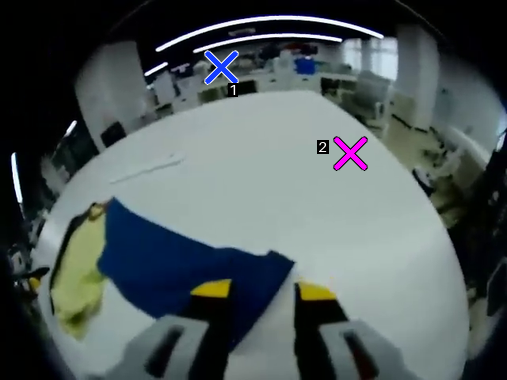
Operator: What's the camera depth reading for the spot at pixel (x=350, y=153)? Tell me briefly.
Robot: I'd say 26.6cm.
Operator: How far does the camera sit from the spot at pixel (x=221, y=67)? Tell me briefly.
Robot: About 371.3cm from the camera.
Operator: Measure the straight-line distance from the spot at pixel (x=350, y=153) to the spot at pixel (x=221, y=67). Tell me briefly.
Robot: About 557.7cm, straight-line.
